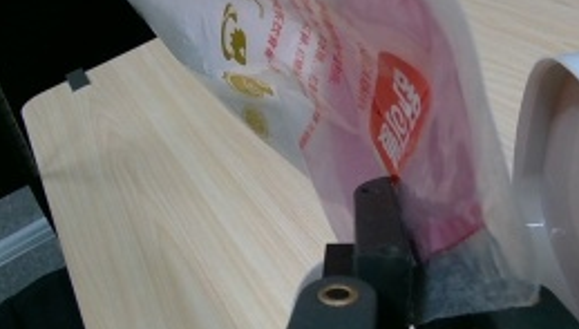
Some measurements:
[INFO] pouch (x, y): (334, 63)
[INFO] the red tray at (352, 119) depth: No red tray in this image.
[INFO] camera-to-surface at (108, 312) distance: 0.330 meters.
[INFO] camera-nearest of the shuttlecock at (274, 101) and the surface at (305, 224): Not visible.
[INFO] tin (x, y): Not in this picture.
